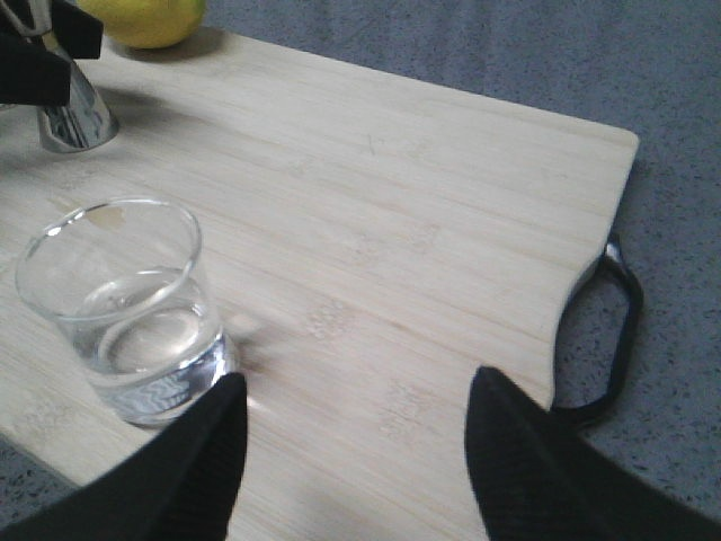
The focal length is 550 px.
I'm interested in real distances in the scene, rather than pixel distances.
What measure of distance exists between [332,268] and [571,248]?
102mm

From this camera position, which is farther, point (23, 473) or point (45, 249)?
point (23, 473)

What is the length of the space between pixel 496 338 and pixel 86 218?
5.67 inches

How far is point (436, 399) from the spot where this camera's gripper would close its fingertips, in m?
0.075

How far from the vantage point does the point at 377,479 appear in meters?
0.168

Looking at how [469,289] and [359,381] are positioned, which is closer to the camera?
[359,381]

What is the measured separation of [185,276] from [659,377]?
0.179 meters

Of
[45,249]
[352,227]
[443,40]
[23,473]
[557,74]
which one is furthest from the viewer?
[443,40]

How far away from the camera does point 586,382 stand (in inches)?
8.30

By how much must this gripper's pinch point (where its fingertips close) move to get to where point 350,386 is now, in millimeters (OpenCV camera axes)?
(-5, 12, 73)

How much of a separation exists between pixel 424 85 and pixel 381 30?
124 millimetres

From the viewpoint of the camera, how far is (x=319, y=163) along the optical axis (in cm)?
28.2

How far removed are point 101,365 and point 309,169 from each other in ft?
0.497

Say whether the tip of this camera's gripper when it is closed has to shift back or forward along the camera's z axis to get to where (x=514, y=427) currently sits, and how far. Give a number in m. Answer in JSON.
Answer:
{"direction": "back", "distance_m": 0.026}

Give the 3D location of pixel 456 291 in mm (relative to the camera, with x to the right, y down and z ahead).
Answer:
(37, 13, 220)

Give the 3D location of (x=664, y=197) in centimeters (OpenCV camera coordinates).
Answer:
(15.6, -3.2, 28.9)

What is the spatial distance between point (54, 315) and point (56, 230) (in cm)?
3.4

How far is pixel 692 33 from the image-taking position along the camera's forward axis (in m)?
0.427

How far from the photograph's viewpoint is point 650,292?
244mm

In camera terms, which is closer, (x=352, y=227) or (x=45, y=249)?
(x=45, y=249)

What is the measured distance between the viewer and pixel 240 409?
10.7 centimetres

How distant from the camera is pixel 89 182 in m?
0.274

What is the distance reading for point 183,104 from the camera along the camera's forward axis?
32.5cm

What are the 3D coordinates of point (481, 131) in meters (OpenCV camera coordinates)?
(0.064, -0.069, 0.301)

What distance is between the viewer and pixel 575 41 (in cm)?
42.0

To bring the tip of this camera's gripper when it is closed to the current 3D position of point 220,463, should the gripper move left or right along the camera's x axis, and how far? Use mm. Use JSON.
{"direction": "left", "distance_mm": 25}

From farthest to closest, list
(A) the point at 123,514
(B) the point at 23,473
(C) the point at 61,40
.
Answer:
(C) the point at 61,40 > (B) the point at 23,473 > (A) the point at 123,514
